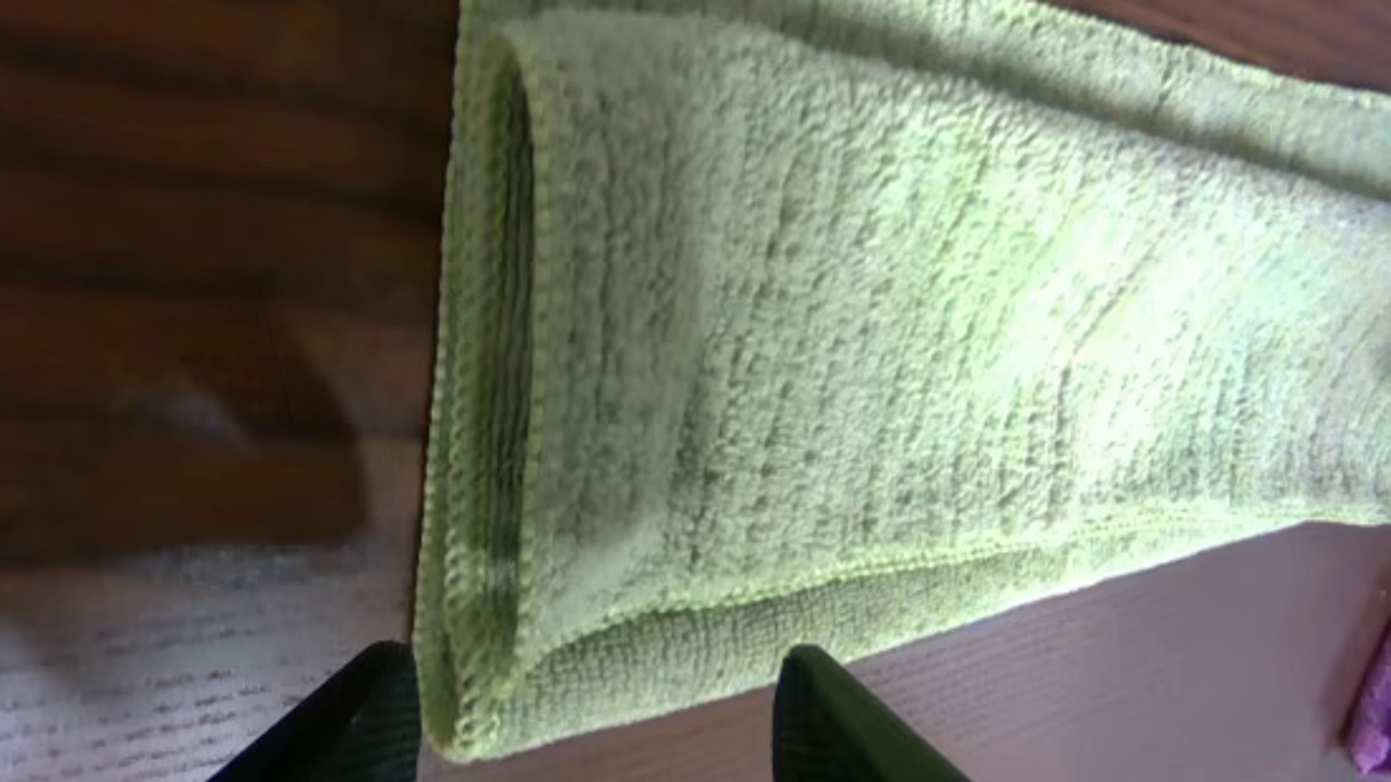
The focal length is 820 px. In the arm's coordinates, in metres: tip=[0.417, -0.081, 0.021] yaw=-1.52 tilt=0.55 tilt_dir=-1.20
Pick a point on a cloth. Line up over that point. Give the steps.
Cloth: pixel (917, 319)
Going straight down, the gripper lands at: (507, 604)
Gap right in the picture ≈ 0.071 m
Gap up in the picture ≈ 0.034 m
Picture right, in the arm's axes = (cos(yaw), sin(yaw)) = (cos(-1.52), sin(-1.52)) = (0.051, -0.999)
Picture up, in the arm's axes = (-sin(yaw), cos(yaw)) = (0.999, 0.051)
Move = gap right × picture right + gap up × picture up = 0.071 × (0.051, -0.999) + 0.034 × (0.999, 0.051) = (0.038, -0.069) m
Goal = tip + move = (0.417, -0.081) + (0.038, -0.069) = (0.455, -0.150) m
Distance to move = √(0.038² + (-0.069)²) = 0.079 m
Lined up before moving (within 0.02 m)? 0.079 ≥ 0.02, so no
